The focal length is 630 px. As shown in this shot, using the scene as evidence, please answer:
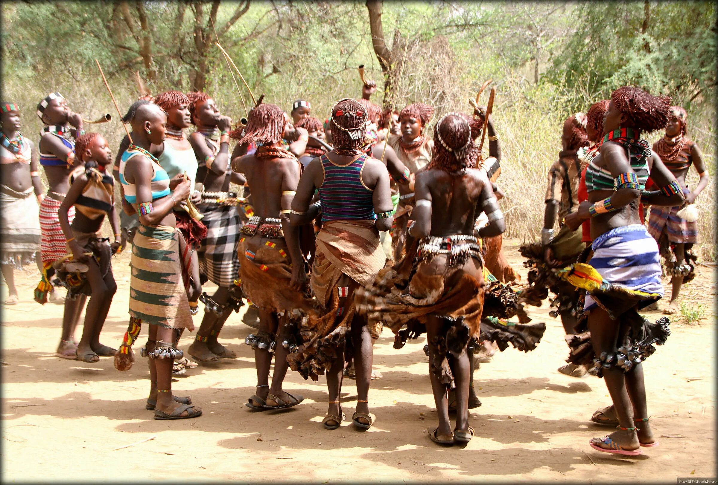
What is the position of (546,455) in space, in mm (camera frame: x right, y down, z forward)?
(1124, 1279, 3787)

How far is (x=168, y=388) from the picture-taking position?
4559 mm

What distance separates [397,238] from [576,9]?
444 inches

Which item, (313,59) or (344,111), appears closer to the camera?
(344,111)

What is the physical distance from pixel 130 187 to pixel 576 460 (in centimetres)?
341

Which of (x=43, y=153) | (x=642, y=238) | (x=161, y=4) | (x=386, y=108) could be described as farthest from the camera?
(x=161, y=4)

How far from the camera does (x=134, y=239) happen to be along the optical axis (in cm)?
455

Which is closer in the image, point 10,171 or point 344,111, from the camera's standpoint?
point 344,111

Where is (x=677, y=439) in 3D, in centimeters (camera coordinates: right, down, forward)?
(201, 124, 398)

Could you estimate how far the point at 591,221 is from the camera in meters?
3.86

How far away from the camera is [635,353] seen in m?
3.68

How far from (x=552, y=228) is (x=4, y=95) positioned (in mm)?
13829

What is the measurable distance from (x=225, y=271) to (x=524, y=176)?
6679 millimetres

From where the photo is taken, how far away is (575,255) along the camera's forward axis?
15.5ft

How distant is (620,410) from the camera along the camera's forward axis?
3654 mm

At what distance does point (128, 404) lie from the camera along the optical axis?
16.1ft

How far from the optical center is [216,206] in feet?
19.4

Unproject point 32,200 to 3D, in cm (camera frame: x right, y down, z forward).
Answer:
(-415, -53, 803)

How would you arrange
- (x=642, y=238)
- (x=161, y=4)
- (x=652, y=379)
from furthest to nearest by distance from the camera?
(x=161, y=4) → (x=652, y=379) → (x=642, y=238)

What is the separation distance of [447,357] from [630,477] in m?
1.25

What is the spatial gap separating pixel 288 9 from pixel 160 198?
11.9 metres

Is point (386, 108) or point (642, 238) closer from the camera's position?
point (642, 238)

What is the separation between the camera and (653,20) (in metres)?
13.3
